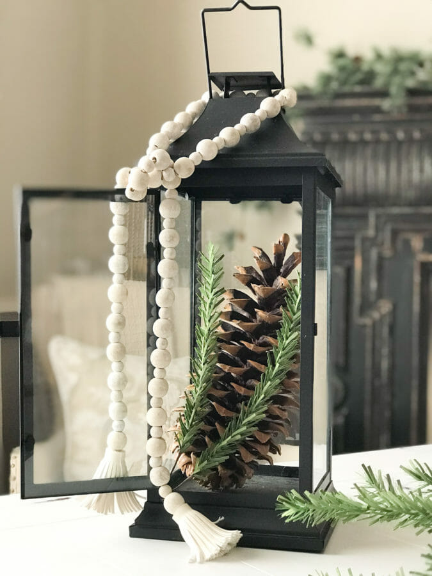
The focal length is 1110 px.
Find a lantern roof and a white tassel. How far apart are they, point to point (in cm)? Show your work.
Lantern roof: at (253, 144), depth ≈ 104.5 cm
White tassel: at (203, 535), depth ≈ 101.3 cm
Difference in the image plane ≈ 36.2 cm
Depth difference = 104.5 - 101.3 = 3.2 cm
Total distance = sqrt(difference in the image plane^2 + depth difference^2) = sqrt(36.2^2 + 3.2^2) = 36.3 cm
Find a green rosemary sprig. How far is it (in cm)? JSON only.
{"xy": [202, 345], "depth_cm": 105.9}
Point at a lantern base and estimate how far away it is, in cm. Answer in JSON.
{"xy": [237, 518], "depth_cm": 104.4}
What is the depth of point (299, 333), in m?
1.040
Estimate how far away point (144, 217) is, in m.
1.056
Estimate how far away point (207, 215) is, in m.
1.119
